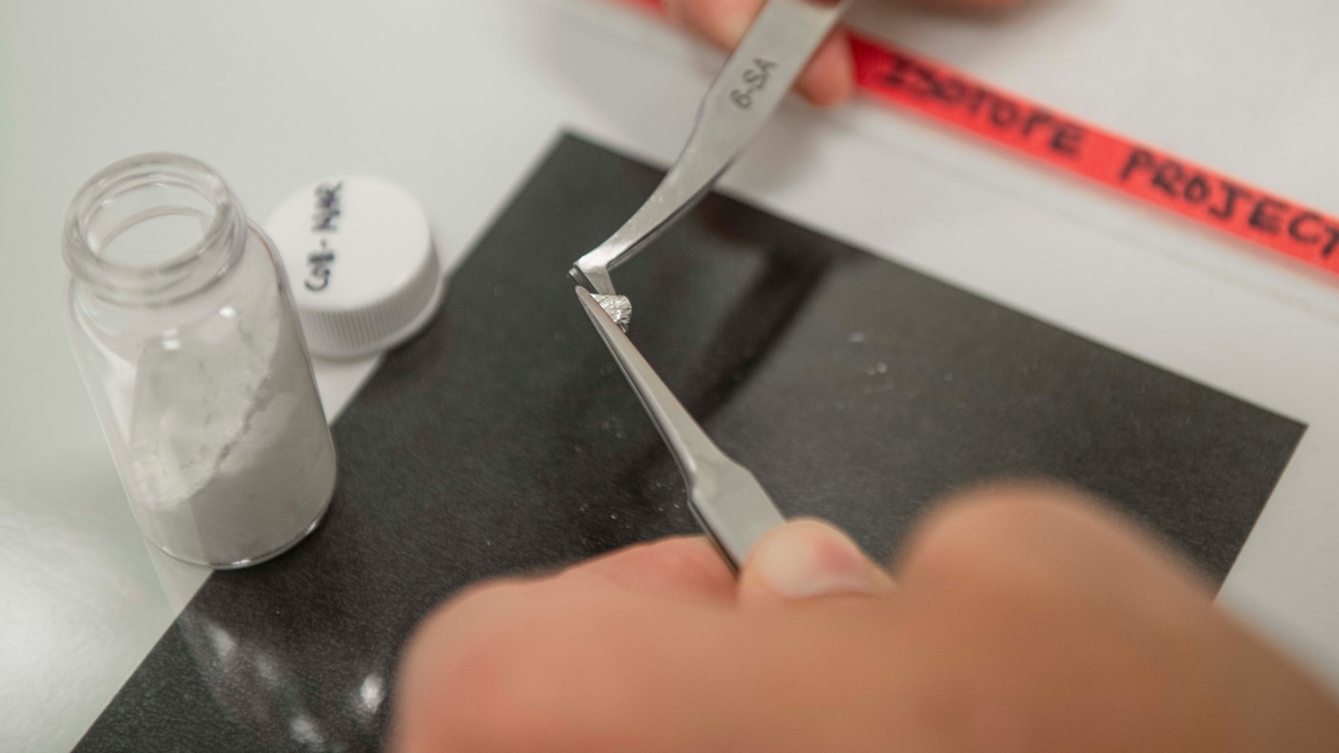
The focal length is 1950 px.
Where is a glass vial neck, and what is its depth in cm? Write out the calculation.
Location: (152, 230)
Edges: (64, 248), (242, 212)
Size in the image = sqrt((242 - 64)^2 + (248 - 212)^2) = 182 px
True size: about 2.1 cm
Depth = focal length * true size / size in the image = 1950 * 2.1 / 182 = 22.5 cm
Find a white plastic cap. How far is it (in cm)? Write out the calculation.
Location: (358, 265)
Edges: (324, 180), (391, 346)
Size in the image = sqrt((391 - 324)^2 + (346 - 180)^2) = 179 px
True size: about 2.4 cm
Depth = focal length * true size / size in the image = 1950 * 2.4 / 179 = 26.1 cm
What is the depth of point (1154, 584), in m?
0.171
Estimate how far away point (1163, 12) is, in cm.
30.0
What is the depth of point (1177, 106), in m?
0.289
